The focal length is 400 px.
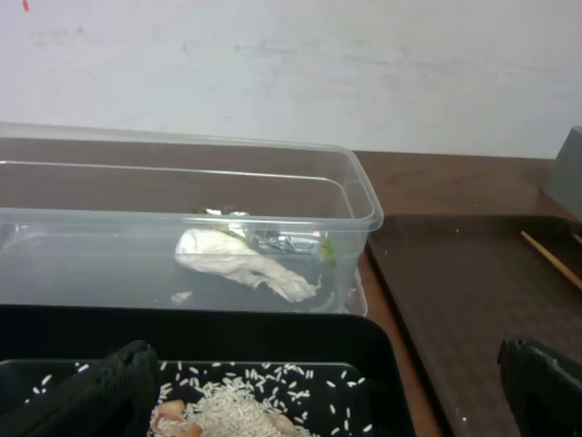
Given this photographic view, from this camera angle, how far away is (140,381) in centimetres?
9.2

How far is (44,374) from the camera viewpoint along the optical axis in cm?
26.3

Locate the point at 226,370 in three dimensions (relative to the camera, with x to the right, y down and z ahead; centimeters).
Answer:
(-4.4, 10.4, 27.3)

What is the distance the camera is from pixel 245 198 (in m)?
0.38

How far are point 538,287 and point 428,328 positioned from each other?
0.15 meters

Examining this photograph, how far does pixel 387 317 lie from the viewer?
32.8 centimetres

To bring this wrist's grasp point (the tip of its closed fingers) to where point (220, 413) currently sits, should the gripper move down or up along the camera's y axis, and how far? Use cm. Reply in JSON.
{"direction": "down", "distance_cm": 8.6}

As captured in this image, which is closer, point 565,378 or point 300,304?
point 565,378

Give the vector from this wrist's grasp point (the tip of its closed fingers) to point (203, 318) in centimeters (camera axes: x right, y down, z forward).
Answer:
(-6.5, 3.2, 17.0)

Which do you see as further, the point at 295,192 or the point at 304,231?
the point at 295,192

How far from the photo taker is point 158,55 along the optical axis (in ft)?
1.72

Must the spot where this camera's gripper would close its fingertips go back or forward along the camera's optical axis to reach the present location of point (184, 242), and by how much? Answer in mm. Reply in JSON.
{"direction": "forward", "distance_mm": 167}

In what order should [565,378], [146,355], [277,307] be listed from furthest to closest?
[277,307] → [146,355] → [565,378]

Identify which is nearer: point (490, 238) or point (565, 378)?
point (565, 378)

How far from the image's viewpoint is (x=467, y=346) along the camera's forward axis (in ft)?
1.00

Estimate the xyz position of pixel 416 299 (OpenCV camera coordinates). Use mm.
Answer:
(114, 73, 348)

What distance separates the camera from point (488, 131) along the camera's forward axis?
2.106 ft

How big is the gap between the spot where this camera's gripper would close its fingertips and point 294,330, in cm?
18.3

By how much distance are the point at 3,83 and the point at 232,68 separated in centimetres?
28.2

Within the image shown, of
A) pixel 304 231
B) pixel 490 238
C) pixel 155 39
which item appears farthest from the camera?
pixel 155 39

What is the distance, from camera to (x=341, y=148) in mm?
358

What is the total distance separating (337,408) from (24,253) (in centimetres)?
22.0

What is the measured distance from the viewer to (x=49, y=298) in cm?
29.8

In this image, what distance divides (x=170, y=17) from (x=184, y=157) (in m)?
0.25

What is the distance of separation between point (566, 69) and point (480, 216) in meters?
0.35

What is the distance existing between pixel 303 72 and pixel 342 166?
26.2cm

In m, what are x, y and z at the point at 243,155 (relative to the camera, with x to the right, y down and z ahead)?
(-0.043, -0.057, 0.363)
